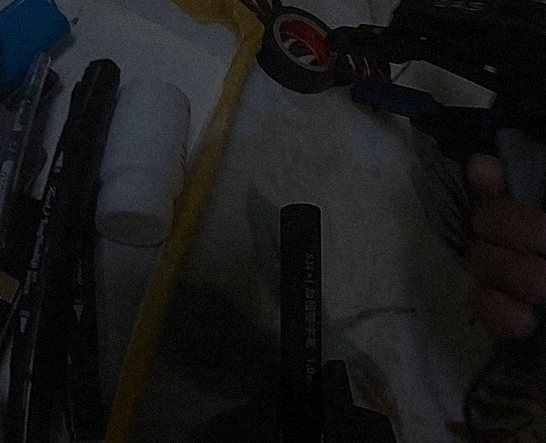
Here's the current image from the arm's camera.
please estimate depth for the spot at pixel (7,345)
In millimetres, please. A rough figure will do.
133 millimetres
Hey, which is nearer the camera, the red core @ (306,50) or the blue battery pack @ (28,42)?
The blue battery pack
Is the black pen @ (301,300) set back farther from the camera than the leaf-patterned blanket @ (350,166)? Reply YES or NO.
NO
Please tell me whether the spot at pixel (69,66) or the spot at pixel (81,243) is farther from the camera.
The spot at pixel (69,66)
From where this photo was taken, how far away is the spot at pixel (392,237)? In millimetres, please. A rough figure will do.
262 millimetres
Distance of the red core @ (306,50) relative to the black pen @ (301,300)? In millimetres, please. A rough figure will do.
198 millimetres
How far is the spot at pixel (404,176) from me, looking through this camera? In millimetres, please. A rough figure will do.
289 millimetres
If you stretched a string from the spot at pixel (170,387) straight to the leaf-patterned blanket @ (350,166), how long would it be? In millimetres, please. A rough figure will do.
164 millimetres
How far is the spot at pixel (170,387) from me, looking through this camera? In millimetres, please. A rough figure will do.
169 millimetres
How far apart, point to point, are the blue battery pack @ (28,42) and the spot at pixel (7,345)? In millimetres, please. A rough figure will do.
127 millimetres
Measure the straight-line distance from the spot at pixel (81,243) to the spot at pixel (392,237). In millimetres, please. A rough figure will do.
174 millimetres
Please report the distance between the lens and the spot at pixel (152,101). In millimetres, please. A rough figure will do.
174 millimetres
